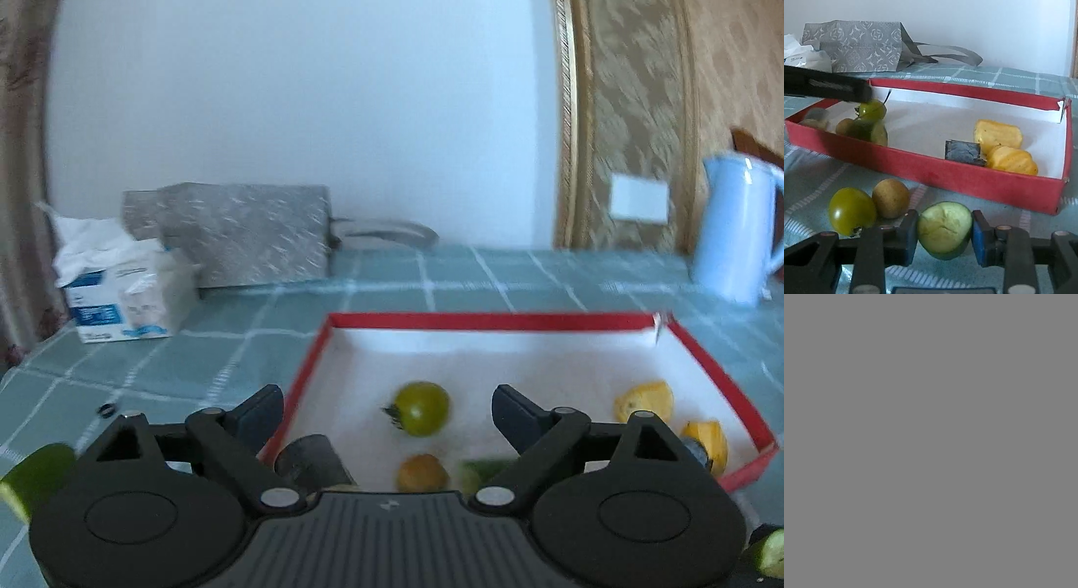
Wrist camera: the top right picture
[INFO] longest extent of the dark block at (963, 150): 3.0 cm
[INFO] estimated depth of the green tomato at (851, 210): 17.2 cm
